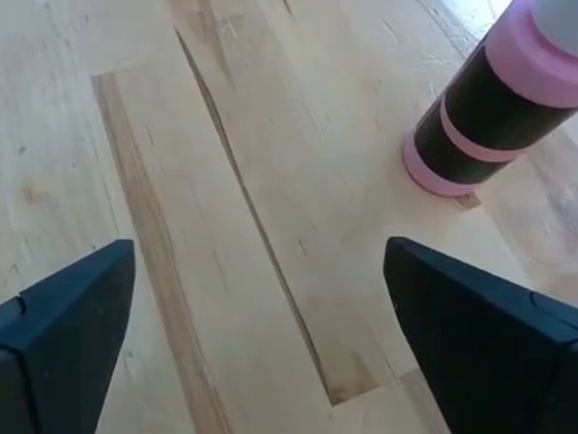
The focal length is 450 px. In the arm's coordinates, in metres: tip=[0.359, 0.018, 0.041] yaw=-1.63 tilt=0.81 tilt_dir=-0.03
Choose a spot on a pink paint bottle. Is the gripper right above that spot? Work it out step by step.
Pink paint bottle: at (555, 52)
Where the gripper would land: (262, 303)
Error right in the image ≈ 0.070 m
Error up in the image ≈ 0.045 m
Image right, in the arm's axes = (cos(yaw), sin(yaw)) = (cos(-1.63), sin(-1.63)) = (-0.059, -0.998)
Image up, in the arm's axes = (-sin(yaw), cos(yaw)) = (0.998, -0.059)
Move = error right × image right + error up × image up = 0.070 × (-0.059, -0.998) + 0.045 × (0.998, -0.059) = (0.041, -0.073) m
New position = tip + move = (0.359, 0.018) + (0.041, -0.073) = (0.400, -0.055) m
Distance to move = √(0.041² + (-0.073)²) = 0.084 m
Lined up (within 0.02 m)? 0.084 ≥ 0.02, so no
